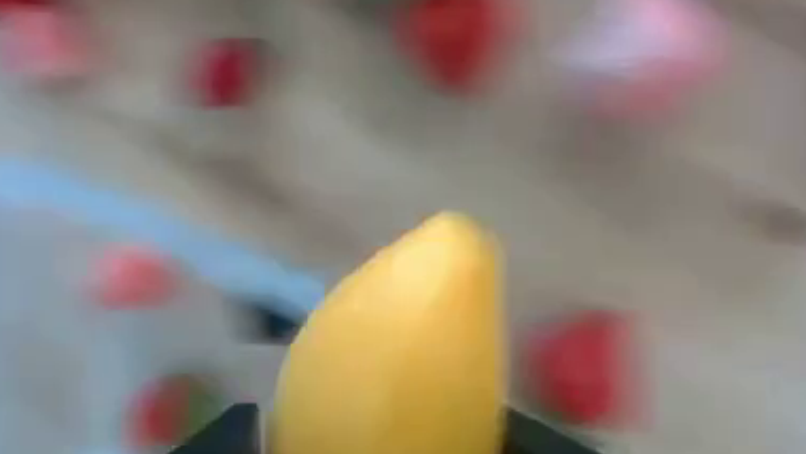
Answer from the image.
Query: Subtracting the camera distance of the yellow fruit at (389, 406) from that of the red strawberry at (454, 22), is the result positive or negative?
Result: positive
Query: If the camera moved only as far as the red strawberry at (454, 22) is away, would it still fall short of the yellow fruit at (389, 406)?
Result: no
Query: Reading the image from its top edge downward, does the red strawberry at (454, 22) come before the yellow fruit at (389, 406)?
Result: yes
